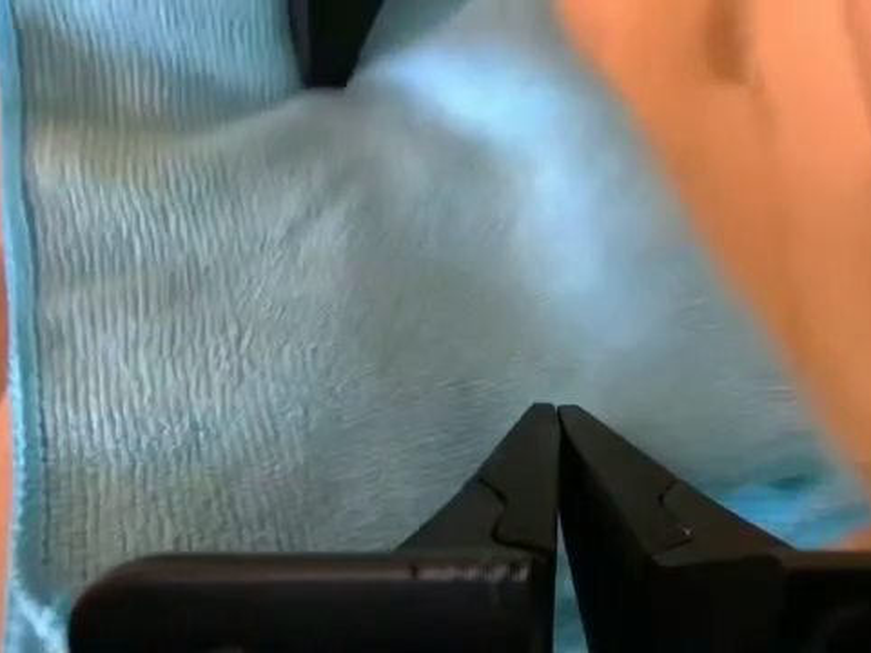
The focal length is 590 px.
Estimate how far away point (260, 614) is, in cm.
3.5
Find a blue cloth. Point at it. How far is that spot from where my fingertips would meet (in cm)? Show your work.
Where the fingertips would meet: pixel (565, 435), depth: about 11.0 cm
Blue cloth: pixel (327, 271), depth: about 13.5 cm
Ahead = object depth - fingertip depth = 13.5 - 11.0 = 2.5 cm
Right of the fingertips: about -5.2 cm
Down from the fingertips: about -3.3 cm
Total distance = sqrt(ahead^2 + right^2 + down^2) = sqrt(2.5^2 + (-5.2)^2 + (-3.3)^2) = 6.6 cm
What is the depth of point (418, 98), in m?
0.160
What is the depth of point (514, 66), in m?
0.162
